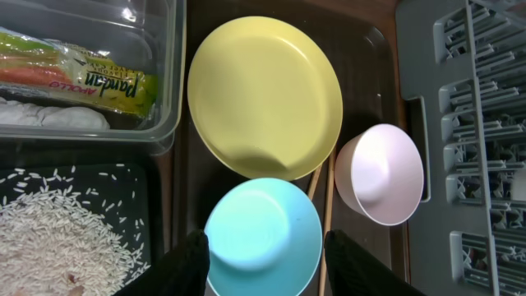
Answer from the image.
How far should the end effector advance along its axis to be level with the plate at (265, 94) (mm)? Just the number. 235
